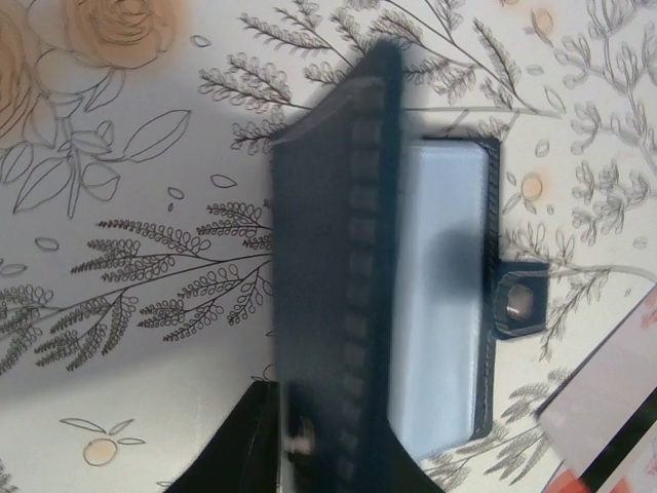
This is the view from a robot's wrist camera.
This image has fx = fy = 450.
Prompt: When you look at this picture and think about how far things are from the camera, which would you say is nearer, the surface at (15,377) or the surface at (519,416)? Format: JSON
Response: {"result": "surface at (15,377)"}

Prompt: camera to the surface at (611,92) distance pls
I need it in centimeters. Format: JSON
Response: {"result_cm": 16.7}

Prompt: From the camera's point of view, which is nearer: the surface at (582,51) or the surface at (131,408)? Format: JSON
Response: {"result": "surface at (131,408)"}

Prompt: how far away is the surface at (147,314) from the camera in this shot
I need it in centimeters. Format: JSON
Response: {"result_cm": 11.8}

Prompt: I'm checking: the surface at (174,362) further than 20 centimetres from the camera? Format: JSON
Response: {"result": false}

